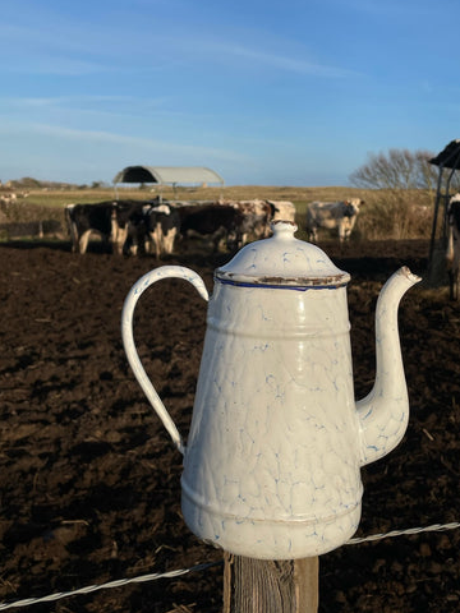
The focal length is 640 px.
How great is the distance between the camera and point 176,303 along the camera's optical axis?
8.26m

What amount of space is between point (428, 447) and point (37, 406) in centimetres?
258

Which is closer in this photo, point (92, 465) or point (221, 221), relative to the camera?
point (92, 465)

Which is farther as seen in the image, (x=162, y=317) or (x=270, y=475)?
(x=162, y=317)

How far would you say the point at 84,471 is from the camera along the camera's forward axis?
345 centimetres

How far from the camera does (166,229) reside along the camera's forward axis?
14.9 m

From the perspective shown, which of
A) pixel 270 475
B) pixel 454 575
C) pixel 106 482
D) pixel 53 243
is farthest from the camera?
pixel 53 243

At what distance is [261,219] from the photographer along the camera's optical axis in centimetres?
1646

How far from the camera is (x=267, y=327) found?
1.16 meters

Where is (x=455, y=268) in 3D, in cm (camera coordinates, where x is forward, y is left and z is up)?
(760, -274, 46)

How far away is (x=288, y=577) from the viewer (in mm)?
1218

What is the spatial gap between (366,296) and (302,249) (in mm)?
7194

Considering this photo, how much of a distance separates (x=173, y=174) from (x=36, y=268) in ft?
31.4

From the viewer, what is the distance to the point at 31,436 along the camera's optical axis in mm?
3960

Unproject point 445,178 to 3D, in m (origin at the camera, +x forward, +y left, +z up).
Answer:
(19.24, -6.66, 3.97)

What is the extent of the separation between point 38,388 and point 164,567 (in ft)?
8.28

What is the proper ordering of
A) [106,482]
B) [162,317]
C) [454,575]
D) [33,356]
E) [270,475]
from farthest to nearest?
[162,317] > [33,356] > [106,482] > [454,575] > [270,475]

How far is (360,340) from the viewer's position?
620 centimetres

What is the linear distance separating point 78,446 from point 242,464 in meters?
2.83

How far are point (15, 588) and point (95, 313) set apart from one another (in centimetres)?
527

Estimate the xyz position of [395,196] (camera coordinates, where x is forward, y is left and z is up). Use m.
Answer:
(18.45, -4.88, 3.26)

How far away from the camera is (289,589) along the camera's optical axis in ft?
4.01
